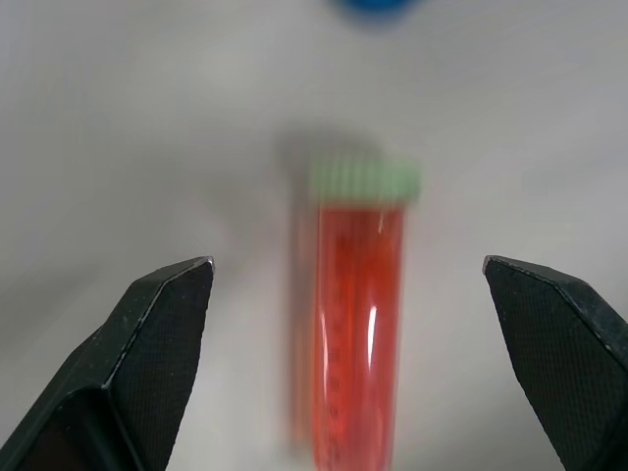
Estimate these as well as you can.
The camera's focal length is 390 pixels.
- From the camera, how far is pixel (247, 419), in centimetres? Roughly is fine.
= 14
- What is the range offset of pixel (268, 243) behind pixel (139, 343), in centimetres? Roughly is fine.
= 7
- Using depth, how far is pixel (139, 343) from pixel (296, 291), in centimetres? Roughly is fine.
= 8
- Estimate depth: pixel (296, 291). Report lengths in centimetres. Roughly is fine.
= 14
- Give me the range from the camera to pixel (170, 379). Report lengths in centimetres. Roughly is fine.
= 7
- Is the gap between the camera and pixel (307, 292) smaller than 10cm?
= No
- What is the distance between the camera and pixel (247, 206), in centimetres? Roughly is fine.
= 13
